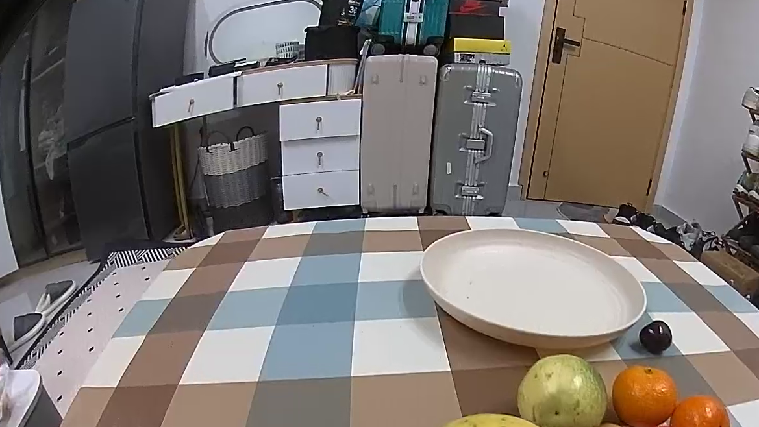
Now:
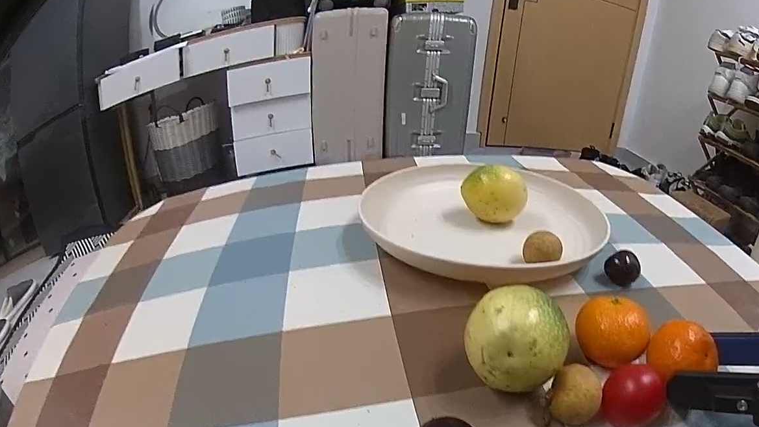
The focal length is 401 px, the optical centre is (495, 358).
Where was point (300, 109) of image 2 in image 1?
[349, 150]
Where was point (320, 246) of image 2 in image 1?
[382, 299]
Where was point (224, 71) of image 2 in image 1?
[277, 105]
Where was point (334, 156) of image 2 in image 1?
[379, 199]
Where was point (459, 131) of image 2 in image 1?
[502, 183]
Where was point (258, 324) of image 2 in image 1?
[327, 367]
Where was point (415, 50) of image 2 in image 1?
[462, 101]
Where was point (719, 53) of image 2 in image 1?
[752, 111]
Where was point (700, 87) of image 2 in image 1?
[735, 146]
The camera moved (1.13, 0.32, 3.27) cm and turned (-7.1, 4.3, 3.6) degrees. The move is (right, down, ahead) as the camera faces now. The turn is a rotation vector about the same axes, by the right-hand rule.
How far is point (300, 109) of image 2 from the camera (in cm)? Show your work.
Same point in image 1: (349, 150)
Lens distortion: too large to triangulate
Depth ≈ 123.9 cm
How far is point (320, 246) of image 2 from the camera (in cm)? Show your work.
Same point in image 1: (382, 299)
Lens distortion: too large to triangulate
Depth ≈ 27.9 cm
